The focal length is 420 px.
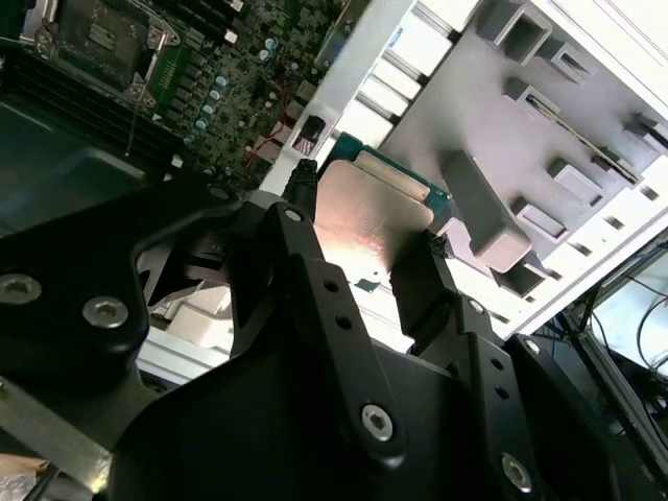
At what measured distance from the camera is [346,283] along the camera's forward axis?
0.293 feet

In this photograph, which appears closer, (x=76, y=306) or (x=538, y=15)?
(x=76, y=306)

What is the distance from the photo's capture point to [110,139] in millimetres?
358

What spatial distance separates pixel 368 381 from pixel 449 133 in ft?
1.105

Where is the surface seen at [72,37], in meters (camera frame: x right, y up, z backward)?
(-0.198, 0.162, -0.312)

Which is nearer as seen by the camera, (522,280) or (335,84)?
(335,84)

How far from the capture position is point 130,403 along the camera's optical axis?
6.3 cm

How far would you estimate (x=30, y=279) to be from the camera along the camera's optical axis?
6.3cm

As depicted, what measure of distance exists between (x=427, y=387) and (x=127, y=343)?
0.056 metres

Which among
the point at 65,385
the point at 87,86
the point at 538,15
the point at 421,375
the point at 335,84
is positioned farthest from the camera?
the point at 87,86

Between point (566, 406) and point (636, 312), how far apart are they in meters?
1.664

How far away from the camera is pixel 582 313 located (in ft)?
3.943

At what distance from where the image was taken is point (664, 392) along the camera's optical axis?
172.7cm

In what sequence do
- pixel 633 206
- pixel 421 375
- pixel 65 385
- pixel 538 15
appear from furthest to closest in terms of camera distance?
pixel 633 206
pixel 538 15
pixel 421 375
pixel 65 385

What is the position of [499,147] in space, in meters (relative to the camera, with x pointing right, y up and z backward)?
(0.151, 0.091, -0.371)

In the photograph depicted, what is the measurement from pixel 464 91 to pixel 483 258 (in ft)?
0.519

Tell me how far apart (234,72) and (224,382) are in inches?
12.32

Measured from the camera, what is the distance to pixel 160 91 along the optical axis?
33.5cm

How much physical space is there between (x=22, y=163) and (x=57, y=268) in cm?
30.8

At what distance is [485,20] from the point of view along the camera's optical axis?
1.032ft

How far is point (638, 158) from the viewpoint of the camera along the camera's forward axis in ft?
1.222

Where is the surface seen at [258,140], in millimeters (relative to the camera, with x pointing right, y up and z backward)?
(-59, 86, -328)

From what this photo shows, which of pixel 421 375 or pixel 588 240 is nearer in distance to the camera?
pixel 421 375
